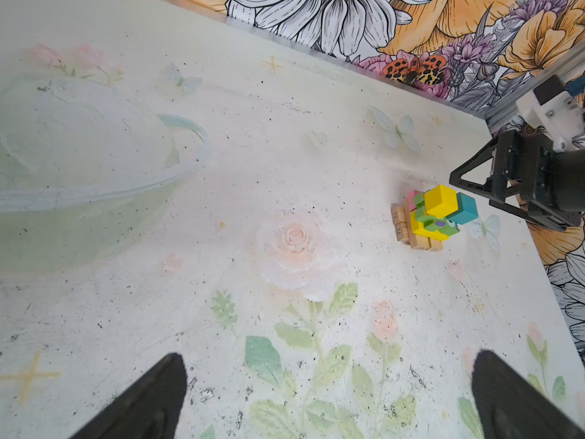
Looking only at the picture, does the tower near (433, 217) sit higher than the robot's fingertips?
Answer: Yes.
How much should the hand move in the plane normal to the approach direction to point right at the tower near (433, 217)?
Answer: It's 146mm right and 114mm down.
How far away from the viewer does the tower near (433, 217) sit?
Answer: Its depth is about 411mm.
